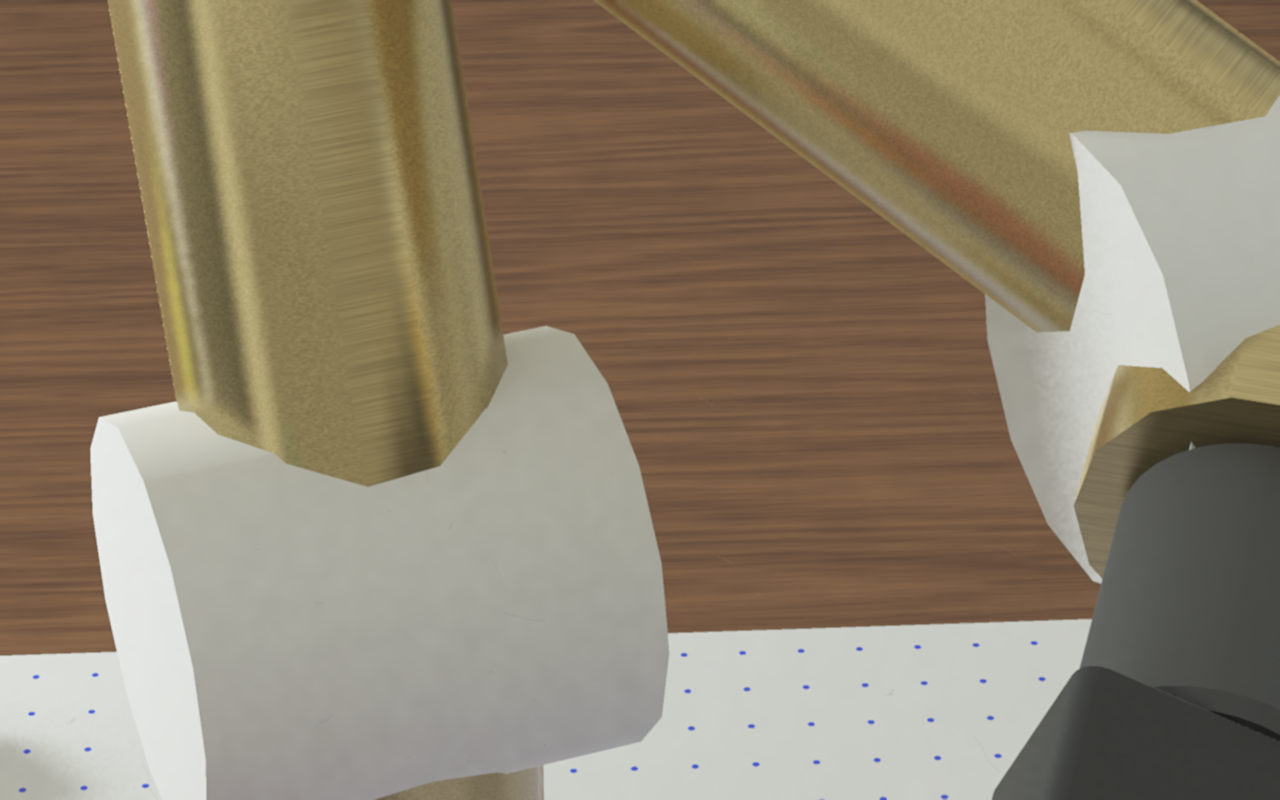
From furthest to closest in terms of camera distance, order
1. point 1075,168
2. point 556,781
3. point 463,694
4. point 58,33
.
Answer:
point 58,33, point 556,781, point 463,694, point 1075,168

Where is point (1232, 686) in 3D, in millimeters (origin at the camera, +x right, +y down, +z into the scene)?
(114, 55, 771)

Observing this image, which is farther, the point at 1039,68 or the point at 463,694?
the point at 463,694

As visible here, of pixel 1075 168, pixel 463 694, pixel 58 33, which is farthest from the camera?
pixel 58 33

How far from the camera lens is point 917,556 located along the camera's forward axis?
2.502 m

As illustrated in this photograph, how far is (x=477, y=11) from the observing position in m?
3.096

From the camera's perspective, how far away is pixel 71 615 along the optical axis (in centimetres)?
245.4

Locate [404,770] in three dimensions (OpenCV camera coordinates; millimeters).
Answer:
(-55, 87, 934)

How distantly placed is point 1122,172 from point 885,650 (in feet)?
1.307

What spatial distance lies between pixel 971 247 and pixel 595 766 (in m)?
0.339

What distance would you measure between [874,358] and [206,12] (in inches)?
71.30

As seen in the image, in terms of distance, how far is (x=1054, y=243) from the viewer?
85.9 centimetres

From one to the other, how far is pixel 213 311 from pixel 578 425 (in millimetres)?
89

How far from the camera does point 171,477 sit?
2.990ft

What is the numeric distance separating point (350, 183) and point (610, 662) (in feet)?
0.421

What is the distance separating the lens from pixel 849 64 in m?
0.862

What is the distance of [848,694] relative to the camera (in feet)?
3.928

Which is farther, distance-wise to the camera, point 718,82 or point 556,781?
point 556,781

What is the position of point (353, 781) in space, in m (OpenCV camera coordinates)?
(-0.067, 0.089, 0.931)

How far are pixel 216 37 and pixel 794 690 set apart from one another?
1.224 ft

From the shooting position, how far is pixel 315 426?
91.5cm

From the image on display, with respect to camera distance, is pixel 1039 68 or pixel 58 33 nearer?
pixel 1039 68

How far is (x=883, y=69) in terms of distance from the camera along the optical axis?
2.819 ft
